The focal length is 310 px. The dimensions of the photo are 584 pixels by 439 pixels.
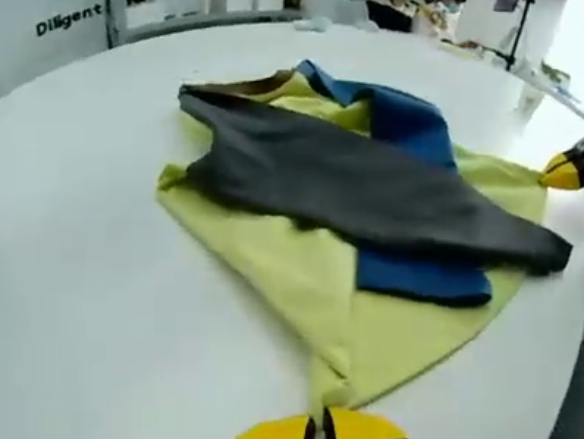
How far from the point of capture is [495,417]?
0.115 meters

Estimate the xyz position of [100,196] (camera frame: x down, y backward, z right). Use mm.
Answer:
(-25, -222, -157)

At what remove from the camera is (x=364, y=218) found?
20.1cm

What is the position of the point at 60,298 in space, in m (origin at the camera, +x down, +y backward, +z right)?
(0.041, -0.151, -0.146)

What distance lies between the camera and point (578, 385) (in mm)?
123

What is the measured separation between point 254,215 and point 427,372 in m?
0.142

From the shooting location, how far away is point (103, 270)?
169mm

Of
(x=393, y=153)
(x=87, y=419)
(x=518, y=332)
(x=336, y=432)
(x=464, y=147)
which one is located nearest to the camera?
(x=336, y=432)

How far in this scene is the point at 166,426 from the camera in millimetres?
109

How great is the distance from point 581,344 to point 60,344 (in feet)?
1.186

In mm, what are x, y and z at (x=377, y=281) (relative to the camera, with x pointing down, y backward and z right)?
(35, -172, 49)

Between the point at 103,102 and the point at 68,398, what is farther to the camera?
the point at 103,102

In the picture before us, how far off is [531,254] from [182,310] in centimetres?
24.8

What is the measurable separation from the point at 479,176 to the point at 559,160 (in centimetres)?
13.1

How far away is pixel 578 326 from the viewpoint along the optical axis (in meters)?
0.159

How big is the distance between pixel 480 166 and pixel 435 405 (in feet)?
0.791

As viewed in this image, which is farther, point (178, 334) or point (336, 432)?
point (178, 334)

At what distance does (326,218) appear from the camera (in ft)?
0.651

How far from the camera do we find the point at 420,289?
169 millimetres

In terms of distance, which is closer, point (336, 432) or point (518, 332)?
point (336, 432)

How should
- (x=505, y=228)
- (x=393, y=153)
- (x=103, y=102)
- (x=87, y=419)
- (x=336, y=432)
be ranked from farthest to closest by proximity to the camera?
(x=103, y=102), (x=393, y=153), (x=505, y=228), (x=87, y=419), (x=336, y=432)

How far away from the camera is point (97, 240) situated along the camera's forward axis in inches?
7.38

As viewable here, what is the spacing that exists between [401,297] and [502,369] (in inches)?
3.13
